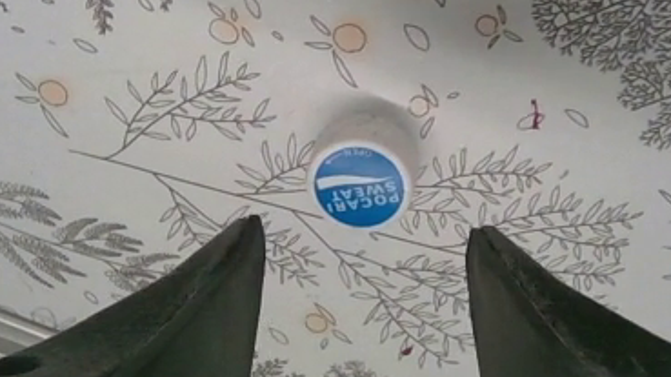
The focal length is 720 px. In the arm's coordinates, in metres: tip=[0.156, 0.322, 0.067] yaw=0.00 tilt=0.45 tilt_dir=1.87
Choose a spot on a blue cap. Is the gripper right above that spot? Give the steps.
Blue cap: pixel (360, 183)
Spot straight below the gripper: (387, 150)
Offset right in the picture ≈ -0.006 m
Offset up in the picture ≈ -0.010 m
Picture right, in the arm's axes = (cos(yaw), sin(yaw)) = (cos(0.00), sin(0.00)) = (1.000, 0.000)
Picture up, in the arm's axes = (-sin(yaw), cos(yaw)) = (0.000, 1.000)
Move = offset right × picture right + offset up × picture up = -0.006 × (1.000, 0.000) + (-0.010) × (0.000, 1.000) = (-0.006, -0.010) m
Goal = tip + move = (0.156, 0.322) + (-0.006, -0.010) = (0.150, 0.312) m
Distance to move = √((-0.006)² + (-0.010)²) = 0.012 m
Lined up (within 0.02 m)? 0.012 < 0.02, so yes
